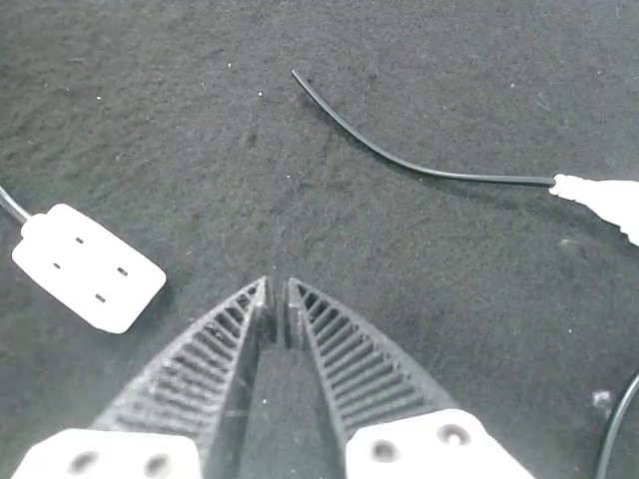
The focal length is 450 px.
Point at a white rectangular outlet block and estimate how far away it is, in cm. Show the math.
Location: (91, 265)
Edge pixels: (27, 222), (143, 309)
Span in pixels = √((143 − 27)² + (309 − 222)²) = 145 px
True span ≈ 5.6 cm
Depth = focal length × true span / span in pixels = 450 × 5.6 / 145 = 17.4 cm
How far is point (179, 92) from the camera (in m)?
0.212
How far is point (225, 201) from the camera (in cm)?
19.5
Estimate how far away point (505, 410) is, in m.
0.167
